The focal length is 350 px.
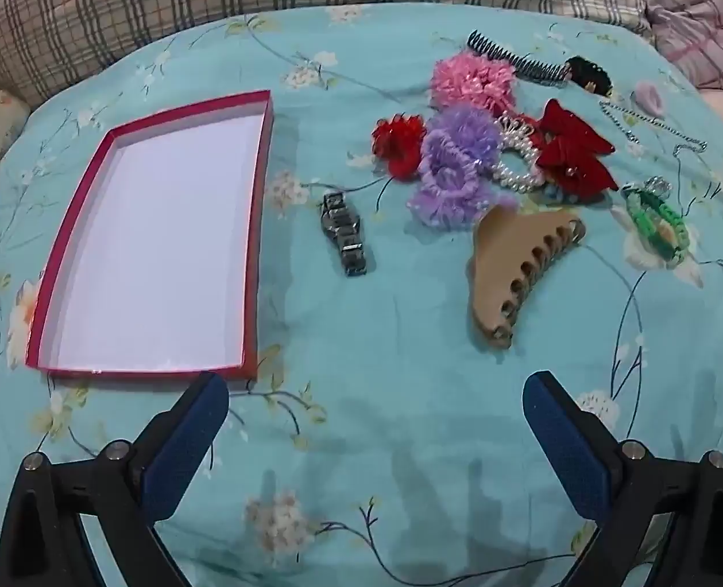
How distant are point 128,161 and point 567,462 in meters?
0.46

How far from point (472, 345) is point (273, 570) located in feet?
0.57

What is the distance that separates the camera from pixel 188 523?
153 mm

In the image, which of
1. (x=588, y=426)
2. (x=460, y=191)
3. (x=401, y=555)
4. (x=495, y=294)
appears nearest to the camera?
(x=588, y=426)

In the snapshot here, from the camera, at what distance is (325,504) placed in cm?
16.2

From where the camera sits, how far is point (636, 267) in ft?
0.64

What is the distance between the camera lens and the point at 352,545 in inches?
5.91

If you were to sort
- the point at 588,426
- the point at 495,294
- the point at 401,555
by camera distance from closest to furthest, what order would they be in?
the point at 588,426, the point at 401,555, the point at 495,294

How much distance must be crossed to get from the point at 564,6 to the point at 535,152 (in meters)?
0.47

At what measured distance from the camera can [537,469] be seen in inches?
6.24

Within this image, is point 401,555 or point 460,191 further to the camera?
point 460,191

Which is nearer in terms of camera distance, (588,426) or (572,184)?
(588,426)

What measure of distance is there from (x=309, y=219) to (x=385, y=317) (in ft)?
0.34

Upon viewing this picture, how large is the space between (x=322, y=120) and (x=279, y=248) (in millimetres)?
170

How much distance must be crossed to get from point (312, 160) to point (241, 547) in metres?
0.31

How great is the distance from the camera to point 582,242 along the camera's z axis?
21.6 centimetres

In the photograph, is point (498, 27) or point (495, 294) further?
point (498, 27)

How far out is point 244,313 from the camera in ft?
0.68

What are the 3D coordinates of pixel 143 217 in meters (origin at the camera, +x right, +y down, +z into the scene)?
(-0.210, -0.069, 0.287)

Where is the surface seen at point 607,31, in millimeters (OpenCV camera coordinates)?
(411, -434, 358)

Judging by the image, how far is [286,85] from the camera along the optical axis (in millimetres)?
358

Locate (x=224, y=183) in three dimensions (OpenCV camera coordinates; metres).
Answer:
(-0.127, -0.100, 0.299)

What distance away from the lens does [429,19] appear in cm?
38.2
